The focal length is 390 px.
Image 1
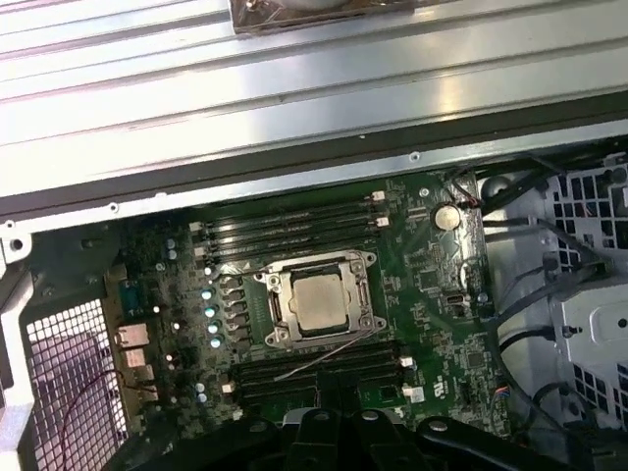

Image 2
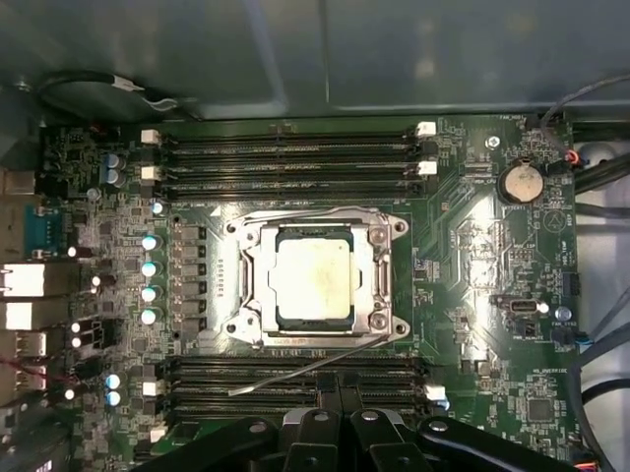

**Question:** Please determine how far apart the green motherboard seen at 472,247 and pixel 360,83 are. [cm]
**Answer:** about 10.6 centimeters

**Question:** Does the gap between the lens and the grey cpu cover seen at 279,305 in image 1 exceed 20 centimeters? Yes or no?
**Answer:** yes

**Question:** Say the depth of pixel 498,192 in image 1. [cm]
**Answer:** about 32.7 centimeters

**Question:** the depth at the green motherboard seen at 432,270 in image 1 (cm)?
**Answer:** about 32.3 centimeters

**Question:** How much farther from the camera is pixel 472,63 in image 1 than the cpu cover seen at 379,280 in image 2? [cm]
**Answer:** 12.8 centimeters

